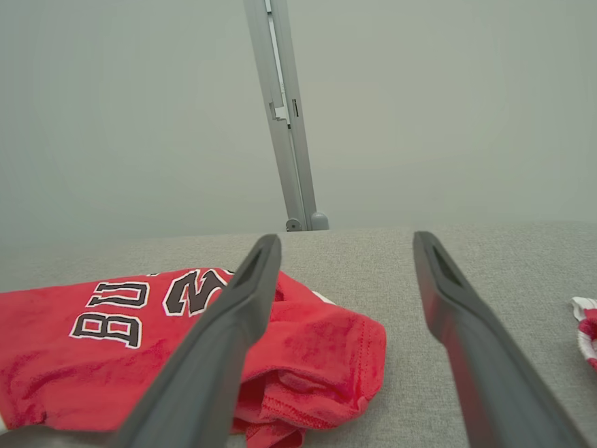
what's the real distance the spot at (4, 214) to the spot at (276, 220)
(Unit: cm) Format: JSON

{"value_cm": 76.4}

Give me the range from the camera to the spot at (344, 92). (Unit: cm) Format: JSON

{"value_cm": 66.2}

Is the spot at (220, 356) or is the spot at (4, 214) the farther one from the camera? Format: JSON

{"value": "spot at (4, 214)"}

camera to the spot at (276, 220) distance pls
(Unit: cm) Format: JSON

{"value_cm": 81.7}

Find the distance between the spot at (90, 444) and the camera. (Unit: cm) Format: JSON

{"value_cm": 23.6}

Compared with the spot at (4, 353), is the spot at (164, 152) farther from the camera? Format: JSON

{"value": true}

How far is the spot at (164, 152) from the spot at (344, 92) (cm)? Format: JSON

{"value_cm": 42.7}

